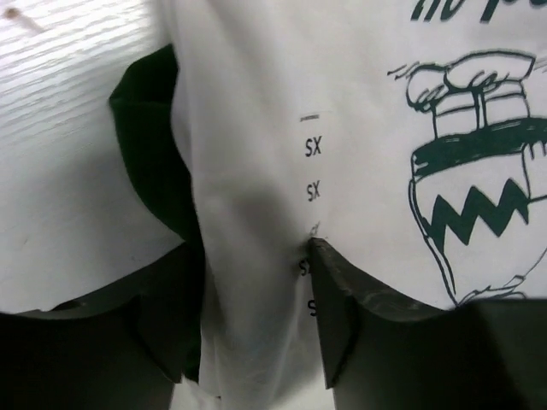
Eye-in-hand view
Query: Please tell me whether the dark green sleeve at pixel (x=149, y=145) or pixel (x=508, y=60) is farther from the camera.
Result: pixel (x=508, y=60)
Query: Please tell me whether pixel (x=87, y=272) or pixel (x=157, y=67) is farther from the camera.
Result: pixel (x=87, y=272)
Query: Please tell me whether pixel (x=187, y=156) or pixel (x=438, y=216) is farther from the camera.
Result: pixel (x=438, y=216)
